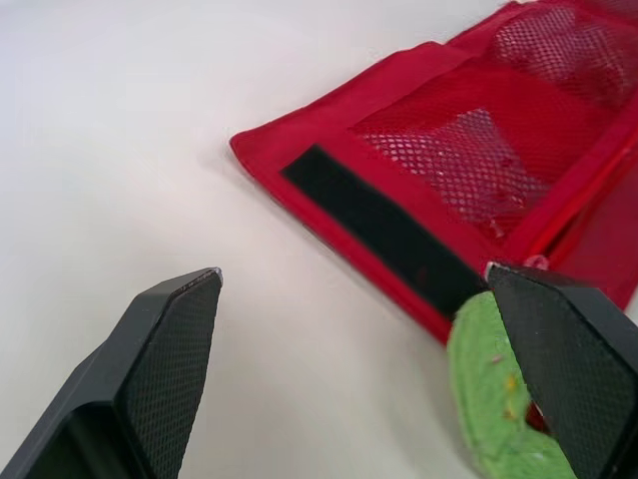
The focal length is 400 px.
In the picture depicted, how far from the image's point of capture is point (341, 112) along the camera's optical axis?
21.1 cm

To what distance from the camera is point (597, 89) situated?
9.05 inches

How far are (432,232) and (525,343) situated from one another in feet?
0.285

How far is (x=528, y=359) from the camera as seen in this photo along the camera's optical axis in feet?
0.272

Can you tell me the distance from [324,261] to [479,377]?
0.071 metres

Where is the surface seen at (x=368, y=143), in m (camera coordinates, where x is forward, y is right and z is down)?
(0.195, 0.025, -0.047)

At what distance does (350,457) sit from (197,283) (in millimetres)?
73

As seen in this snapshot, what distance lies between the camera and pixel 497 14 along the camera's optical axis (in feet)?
0.999

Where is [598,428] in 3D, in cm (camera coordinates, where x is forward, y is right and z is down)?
(6.2, 4.5, 3.0)

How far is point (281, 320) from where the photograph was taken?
0.140 metres

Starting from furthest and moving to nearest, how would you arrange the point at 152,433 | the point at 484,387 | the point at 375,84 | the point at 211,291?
the point at 375,84, the point at 484,387, the point at 211,291, the point at 152,433

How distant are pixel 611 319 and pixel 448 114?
0.173 m

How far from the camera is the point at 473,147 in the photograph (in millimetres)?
199

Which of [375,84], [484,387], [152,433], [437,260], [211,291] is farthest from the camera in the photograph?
[375,84]

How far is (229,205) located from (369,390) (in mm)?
95

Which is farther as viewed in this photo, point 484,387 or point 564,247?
point 564,247

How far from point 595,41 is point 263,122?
21.9cm

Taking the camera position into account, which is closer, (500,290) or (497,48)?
(500,290)

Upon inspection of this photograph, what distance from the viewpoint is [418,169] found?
0.614 ft

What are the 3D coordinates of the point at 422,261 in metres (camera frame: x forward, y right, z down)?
(0.161, 0.042, 0.009)

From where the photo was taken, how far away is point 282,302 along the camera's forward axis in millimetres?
146

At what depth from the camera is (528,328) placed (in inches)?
3.25
